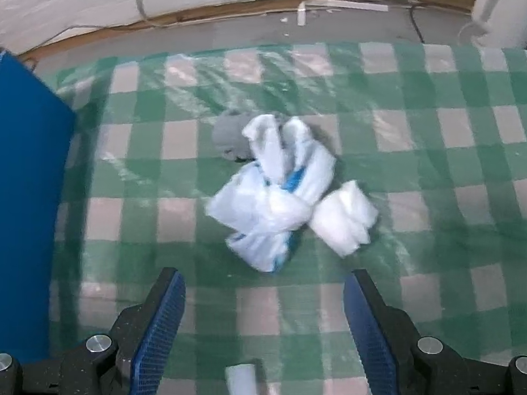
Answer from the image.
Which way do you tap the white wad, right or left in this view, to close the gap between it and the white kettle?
right
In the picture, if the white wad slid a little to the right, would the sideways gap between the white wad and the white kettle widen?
no
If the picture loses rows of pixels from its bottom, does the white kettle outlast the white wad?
yes
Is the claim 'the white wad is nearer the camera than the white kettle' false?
no
